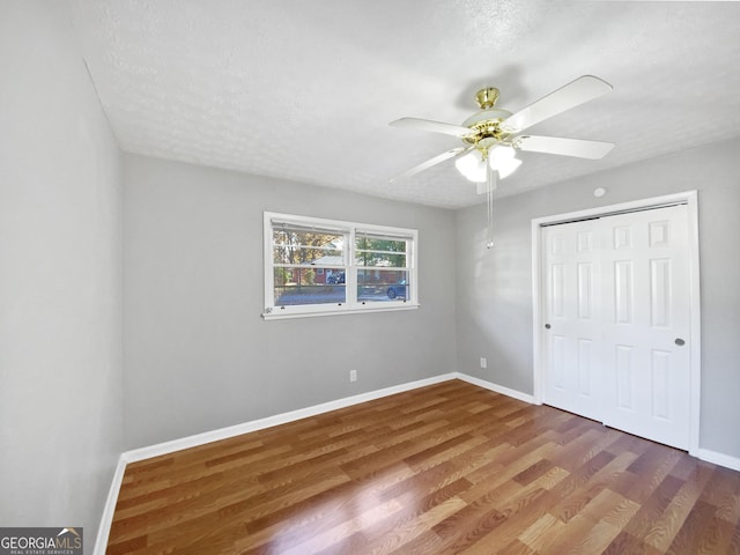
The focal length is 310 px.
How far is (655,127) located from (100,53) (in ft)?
10.6

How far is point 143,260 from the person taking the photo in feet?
8.06

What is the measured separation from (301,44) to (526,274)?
322 cm

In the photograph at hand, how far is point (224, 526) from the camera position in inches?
69.6

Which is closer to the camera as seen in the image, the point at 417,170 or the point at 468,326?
the point at 417,170

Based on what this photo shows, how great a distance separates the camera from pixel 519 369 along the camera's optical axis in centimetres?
364

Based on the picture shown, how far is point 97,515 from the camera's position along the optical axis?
1.59 m

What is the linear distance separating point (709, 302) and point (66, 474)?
157 inches

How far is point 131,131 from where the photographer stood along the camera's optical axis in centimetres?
208

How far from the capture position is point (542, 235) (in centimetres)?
349

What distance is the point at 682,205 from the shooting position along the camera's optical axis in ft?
8.33

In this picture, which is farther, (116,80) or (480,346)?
(480,346)

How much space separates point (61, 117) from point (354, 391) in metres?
3.20

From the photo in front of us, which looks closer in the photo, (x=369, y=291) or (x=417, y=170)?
(x=417, y=170)

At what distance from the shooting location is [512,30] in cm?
128

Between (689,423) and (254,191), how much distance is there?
4213 mm

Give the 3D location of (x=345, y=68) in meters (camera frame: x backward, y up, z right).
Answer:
(-1.50, 1.02, -0.12)

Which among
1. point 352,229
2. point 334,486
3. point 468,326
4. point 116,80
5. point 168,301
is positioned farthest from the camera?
point 468,326

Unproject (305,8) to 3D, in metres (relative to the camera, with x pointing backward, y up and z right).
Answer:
(-1.17, 1.02, -0.24)

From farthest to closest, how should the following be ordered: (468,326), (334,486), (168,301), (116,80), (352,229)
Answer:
(468,326), (352,229), (168,301), (334,486), (116,80)

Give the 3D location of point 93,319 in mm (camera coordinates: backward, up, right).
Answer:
(-1562, -214, -1407)

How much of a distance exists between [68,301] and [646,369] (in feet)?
13.2

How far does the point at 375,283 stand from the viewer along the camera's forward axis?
378 centimetres
